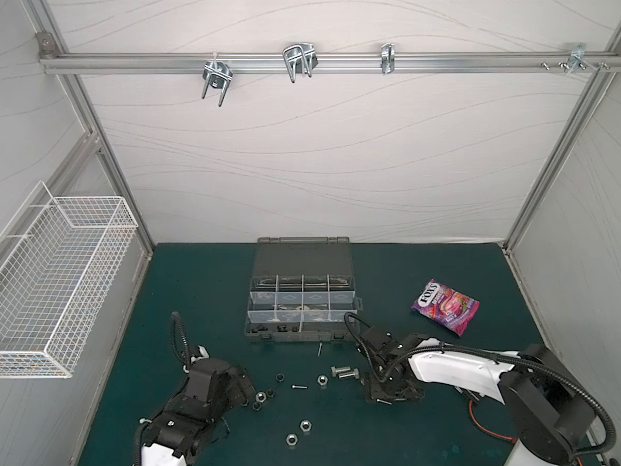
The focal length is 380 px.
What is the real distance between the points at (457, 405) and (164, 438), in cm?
65.7
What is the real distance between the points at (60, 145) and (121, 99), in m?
0.180
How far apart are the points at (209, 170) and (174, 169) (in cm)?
9.3
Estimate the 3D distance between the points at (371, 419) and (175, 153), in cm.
84.6
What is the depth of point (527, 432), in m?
0.499
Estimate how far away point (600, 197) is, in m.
0.902
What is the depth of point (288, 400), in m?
0.913
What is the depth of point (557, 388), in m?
0.521
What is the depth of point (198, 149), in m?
1.010
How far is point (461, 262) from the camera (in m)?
1.239
